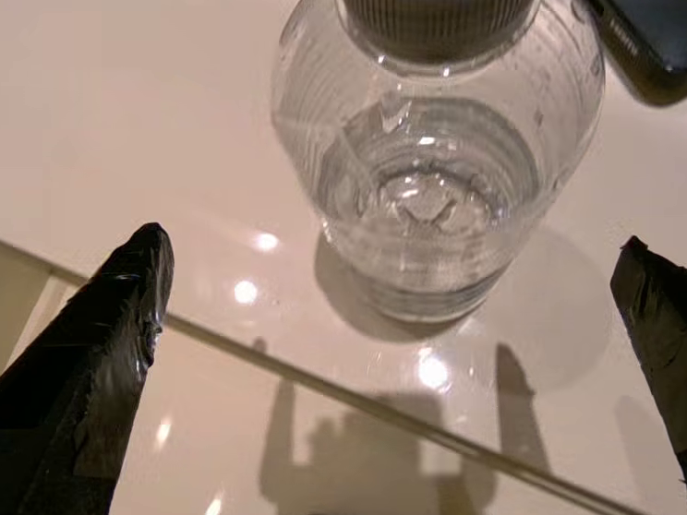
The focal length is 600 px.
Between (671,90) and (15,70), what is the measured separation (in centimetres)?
32.2

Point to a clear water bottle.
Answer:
[436,137]

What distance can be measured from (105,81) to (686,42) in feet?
0.884

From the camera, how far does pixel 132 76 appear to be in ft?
0.996

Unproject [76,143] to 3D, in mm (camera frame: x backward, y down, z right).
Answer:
(-298, -56, -133)

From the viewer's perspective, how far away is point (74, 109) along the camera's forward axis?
30.3 cm

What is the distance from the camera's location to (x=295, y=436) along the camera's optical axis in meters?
0.371

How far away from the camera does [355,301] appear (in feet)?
0.857

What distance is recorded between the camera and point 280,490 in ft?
1.195

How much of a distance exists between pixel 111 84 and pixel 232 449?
0.742ft

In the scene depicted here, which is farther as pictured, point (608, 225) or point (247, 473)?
point (247, 473)

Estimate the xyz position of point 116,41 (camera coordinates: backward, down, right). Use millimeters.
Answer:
(-310, -111, -116)

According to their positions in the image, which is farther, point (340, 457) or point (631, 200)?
point (340, 457)

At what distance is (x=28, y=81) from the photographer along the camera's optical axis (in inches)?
12.21

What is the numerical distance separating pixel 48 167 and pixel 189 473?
0.669ft

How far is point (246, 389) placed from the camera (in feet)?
1.256

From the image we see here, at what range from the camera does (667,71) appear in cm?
25.4
